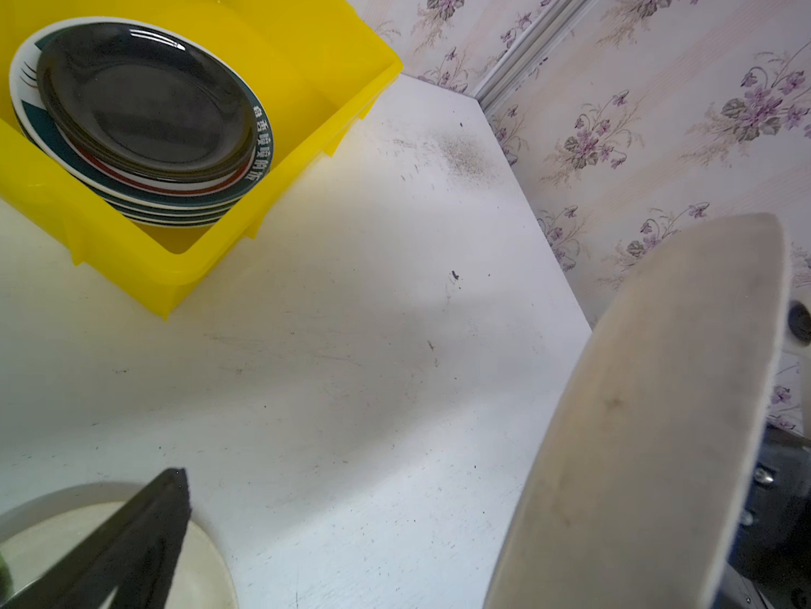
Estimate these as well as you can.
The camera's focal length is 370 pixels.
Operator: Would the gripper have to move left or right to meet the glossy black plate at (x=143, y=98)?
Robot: left
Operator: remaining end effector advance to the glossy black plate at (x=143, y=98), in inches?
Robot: 10.9
